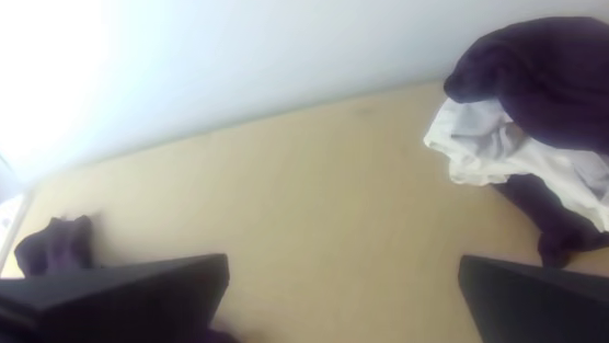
Say whether point <394, 129> sits closer to the lens than point <542, 162> does. Write 1 for yes and 0 for no.
Answer:
0
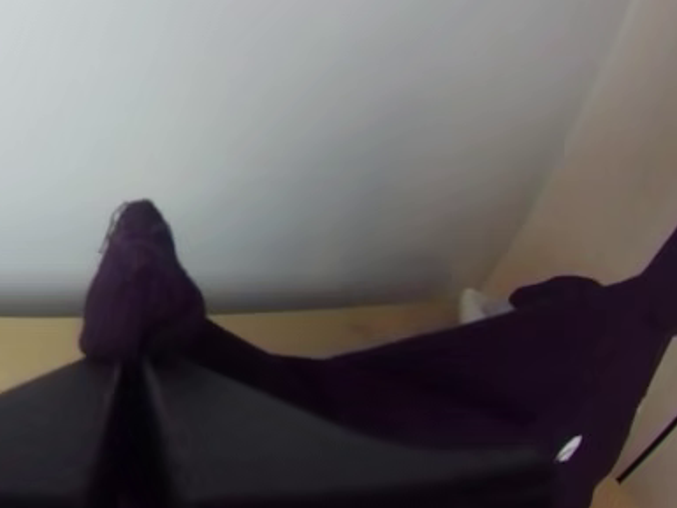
Say whether point <507, 111> sits closer to the lens than point <153, 81> does. Write 1 for yes and 0 for no.
Answer:
0
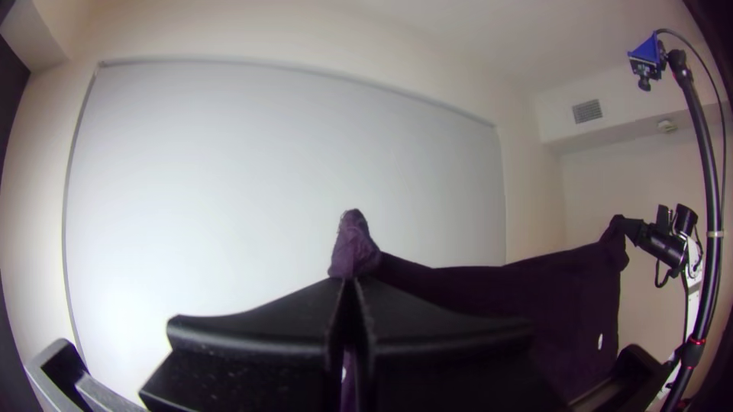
Say whether point <477, 49> sits closer to the lens than point <281, 40> does. Write 1 for yes and 0 for no.
Answer:
0
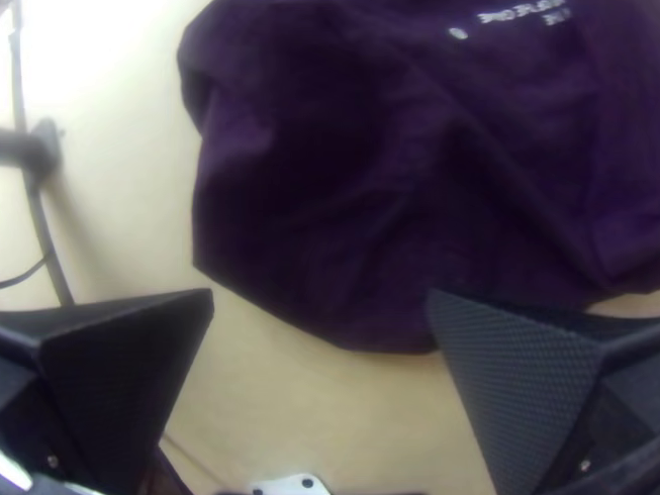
Say whether the dark cloth at <445, 191> sits closer to the lens than point <118, 15> does. Write 1 for yes and 0 for no.
Answer:
1
